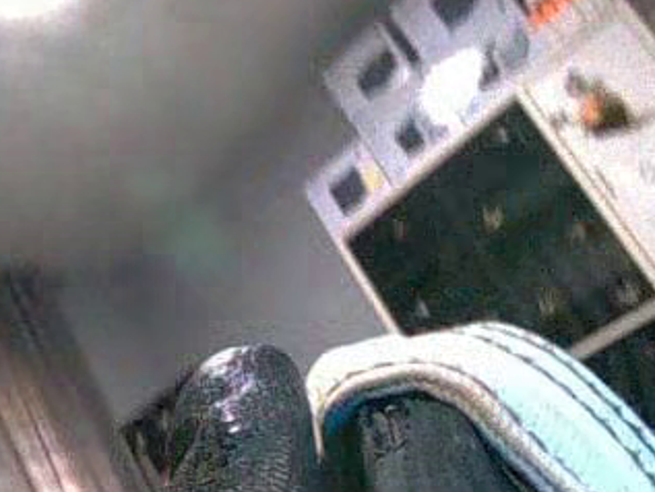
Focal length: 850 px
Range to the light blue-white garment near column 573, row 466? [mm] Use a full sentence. The camera is separated from the light blue-white garment near column 573, row 466 by 81 millimeters.
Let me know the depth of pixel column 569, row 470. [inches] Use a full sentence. Pixel column 569, row 470 has a depth from the camera of 3.2 inches.
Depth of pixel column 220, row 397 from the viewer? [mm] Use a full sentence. Pixel column 220, row 397 appears at a camera distance of 81 millimeters.
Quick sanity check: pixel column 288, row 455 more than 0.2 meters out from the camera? No.
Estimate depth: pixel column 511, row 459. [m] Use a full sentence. In camera coordinates, pixel column 511, row 459 has a depth of 0.079 meters.
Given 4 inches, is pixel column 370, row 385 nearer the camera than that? Yes.
